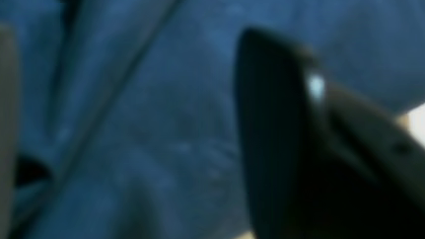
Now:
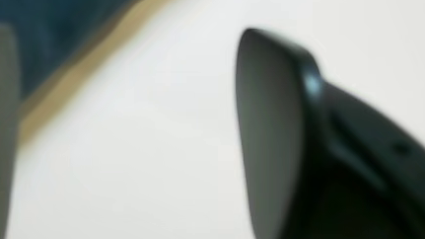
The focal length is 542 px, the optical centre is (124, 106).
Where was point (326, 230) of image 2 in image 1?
on the gripper
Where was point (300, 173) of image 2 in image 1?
on the gripper
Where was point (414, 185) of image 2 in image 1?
on the gripper
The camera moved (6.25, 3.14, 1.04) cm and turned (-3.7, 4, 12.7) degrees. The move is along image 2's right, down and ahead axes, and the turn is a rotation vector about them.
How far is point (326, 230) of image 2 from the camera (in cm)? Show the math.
In image 1: it moves with the camera, so can't triangulate
Depth by eye ≈ 8.5 cm
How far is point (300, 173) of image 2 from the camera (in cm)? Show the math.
In image 1: it moves with the camera, so can't triangulate
Depth by eye ≈ 8.4 cm
